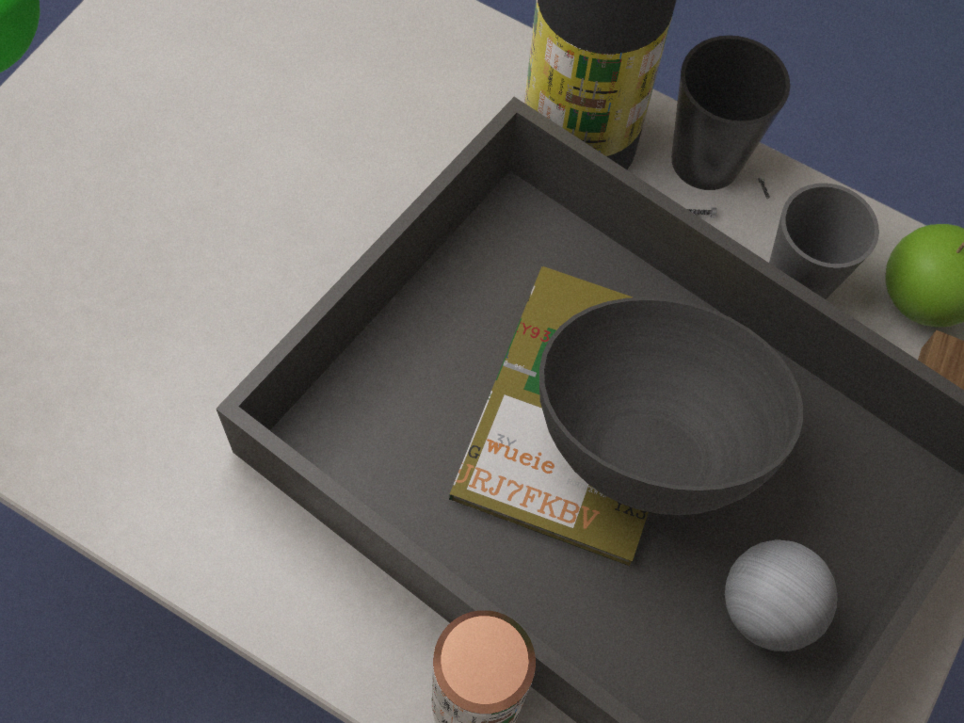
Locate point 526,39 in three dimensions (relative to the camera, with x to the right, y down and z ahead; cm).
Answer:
(3.5, -25.3, 98.0)

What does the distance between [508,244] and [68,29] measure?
386 mm

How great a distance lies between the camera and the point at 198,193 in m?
0.91

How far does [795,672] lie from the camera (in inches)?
30.54

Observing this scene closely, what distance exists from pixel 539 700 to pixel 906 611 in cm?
22.3

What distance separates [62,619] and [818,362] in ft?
3.06

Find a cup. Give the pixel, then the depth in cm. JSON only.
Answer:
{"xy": [824, 236], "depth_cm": 87.5}

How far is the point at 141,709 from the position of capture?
4.458 feet

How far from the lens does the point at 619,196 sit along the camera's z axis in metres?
0.85

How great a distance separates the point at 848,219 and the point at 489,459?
29.5 cm

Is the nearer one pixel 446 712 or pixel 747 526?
pixel 446 712

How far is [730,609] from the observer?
0.76 m

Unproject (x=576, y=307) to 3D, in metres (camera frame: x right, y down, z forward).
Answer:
(0.065, -0.037, 0.865)

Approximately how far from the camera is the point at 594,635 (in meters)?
0.78

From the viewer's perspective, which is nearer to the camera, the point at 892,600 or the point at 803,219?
the point at 892,600

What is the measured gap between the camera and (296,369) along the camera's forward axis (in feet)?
2.63

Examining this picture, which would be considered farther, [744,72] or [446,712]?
[744,72]

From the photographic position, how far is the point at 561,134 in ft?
2.80
